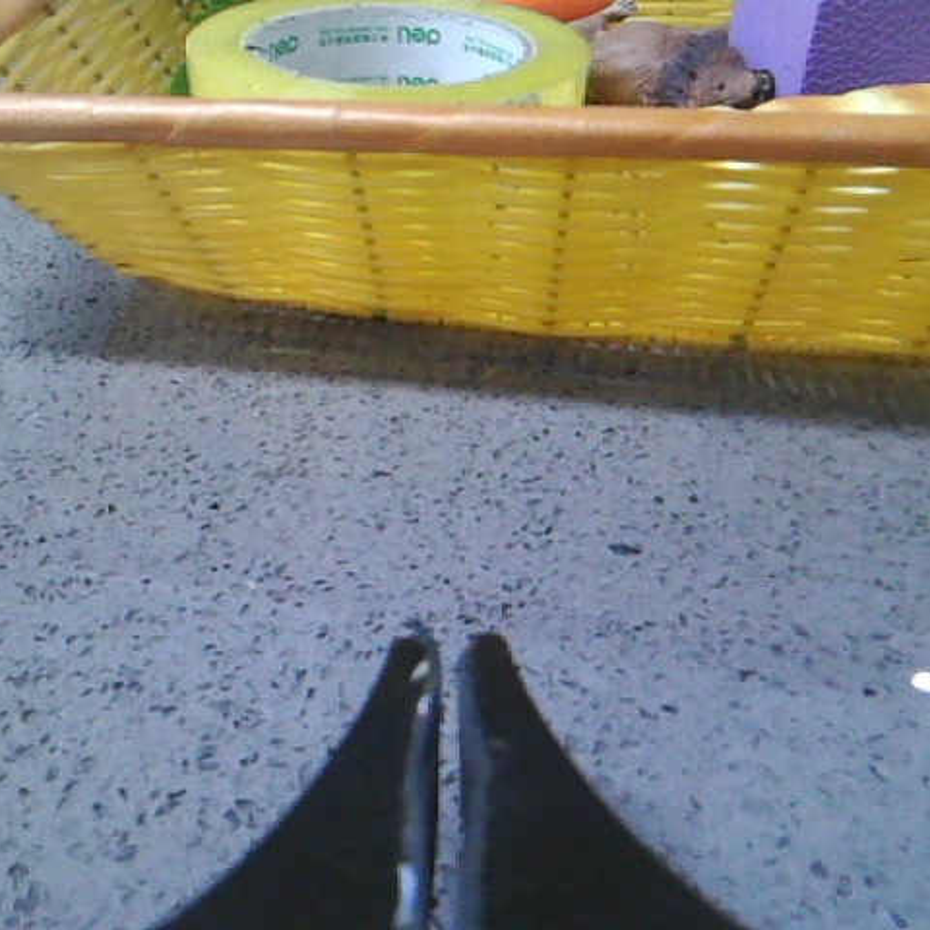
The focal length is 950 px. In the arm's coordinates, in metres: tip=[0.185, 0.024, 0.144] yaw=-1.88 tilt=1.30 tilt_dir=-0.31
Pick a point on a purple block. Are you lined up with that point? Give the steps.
Purple block: at (861, 37)
Where the gripper would land, going straight down: (452, 870)
Error right in the image ≈ 0.140 m
Error up in the image ≈ 0.245 m
Image right, in the arm's axes = (cos(yaw), sin(yaw)) = (cos(-1.88), sin(-1.88)) = (-0.304, -0.953)
Image up, in the arm's axes = (-sin(yaw), cos(yaw)) = (0.953, -0.304)
Move = error right * image right + error up * image up = 0.140 * (-0.304, -0.953) + 0.245 * (0.953, -0.304) = (0.191, -0.208) m
New position = tip + move = (0.185, 0.024) + (0.191, -0.208) = (0.376, -0.184) m
Distance to move = sqrt(0.191^2 + (-0.208)^2) = 0.282 m
Lined up (within 0.02 m)? 0.282 >= 0.02, so no
